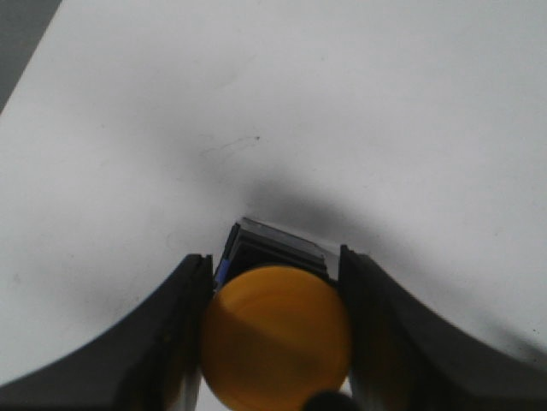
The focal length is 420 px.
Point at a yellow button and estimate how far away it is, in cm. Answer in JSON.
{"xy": [276, 337], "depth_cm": 10.1}
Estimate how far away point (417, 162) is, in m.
0.176
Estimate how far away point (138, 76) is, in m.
0.166
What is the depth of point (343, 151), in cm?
17.4
